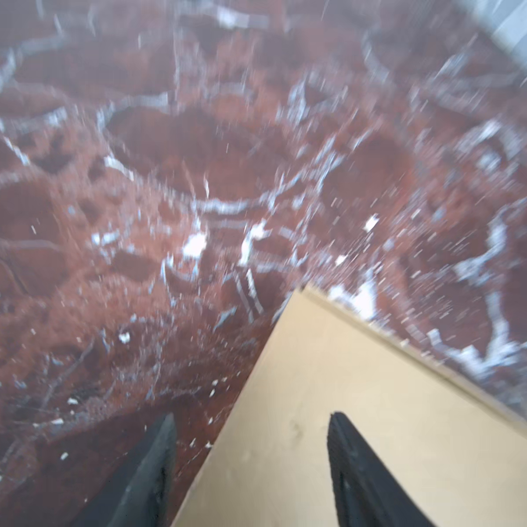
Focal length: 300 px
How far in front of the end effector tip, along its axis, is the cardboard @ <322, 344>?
2.5 inches
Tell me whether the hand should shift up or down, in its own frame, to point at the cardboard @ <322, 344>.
down
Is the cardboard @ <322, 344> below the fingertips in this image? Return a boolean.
false
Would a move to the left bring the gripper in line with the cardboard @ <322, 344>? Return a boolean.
false
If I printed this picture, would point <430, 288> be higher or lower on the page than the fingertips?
higher
